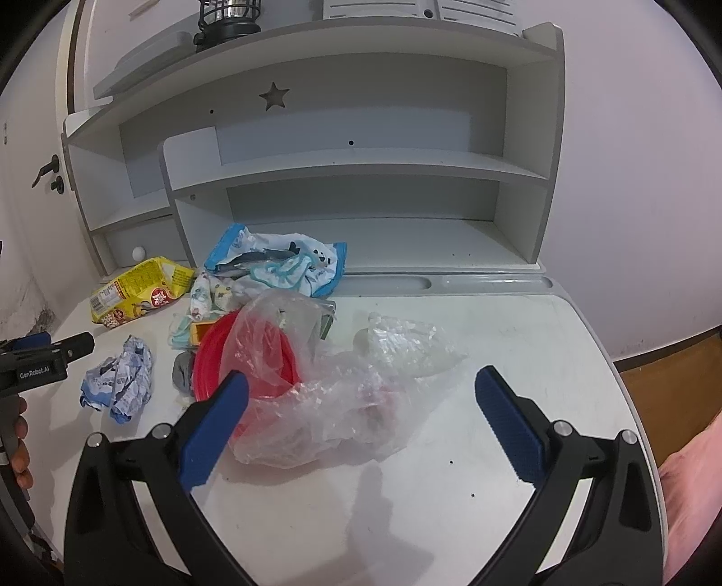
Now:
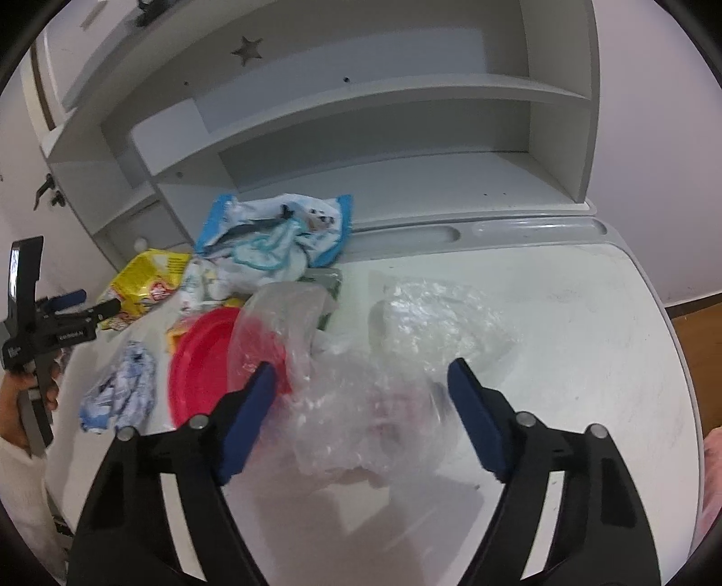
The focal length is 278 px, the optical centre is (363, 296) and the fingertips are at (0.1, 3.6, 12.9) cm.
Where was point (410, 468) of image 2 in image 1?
[387, 441]
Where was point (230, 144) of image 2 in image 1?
[241, 183]
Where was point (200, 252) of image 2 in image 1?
[210, 269]
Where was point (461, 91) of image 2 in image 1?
[446, 172]
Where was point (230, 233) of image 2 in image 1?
[243, 257]
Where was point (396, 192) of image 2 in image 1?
[380, 246]
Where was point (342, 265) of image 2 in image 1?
[335, 298]
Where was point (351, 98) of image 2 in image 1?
[354, 163]
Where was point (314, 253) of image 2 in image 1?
[315, 285]
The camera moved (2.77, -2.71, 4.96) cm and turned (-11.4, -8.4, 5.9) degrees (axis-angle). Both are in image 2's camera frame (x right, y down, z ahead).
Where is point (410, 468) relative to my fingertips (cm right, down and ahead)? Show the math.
Match in image 1: (387, 441)
Lens distortion: too large to triangulate
Depth ≈ 12.2 cm
Right of the camera ≈ 2.4 cm
Down from the camera ≈ 8.9 cm
Offset = (right, down, depth) - fingertips = (2.4, 8.9, 12.2) - (0.1, 3.6, 12.9) = (2.3, 5.3, -0.7) cm
Between the fingers? no
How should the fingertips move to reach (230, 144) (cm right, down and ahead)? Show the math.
Match in image 1: (241, 183)
Lens distortion: too large to triangulate
Depth ≈ 21.7 cm
Right of the camera ≈ -12.9 cm
Down from the camera ≈ -14.7 cm
Offset = (right, down, depth) - fingertips = (-12.9, -14.7, 21.7) - (0.1, 3.6, 12.9) = (-13.0, -18.3, 8.8) cm
Between the fingers? no
